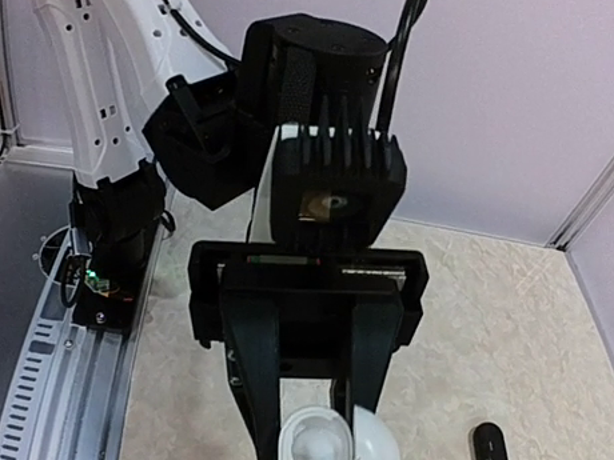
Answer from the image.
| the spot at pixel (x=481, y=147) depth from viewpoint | 68.2 cm |
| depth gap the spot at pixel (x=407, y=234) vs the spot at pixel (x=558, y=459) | 23.1 cm |
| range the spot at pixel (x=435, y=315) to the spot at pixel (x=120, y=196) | 42.4 cm |
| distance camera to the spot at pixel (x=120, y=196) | 40.8 cm |
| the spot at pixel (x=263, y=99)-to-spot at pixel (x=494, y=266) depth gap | 46.9 cm |
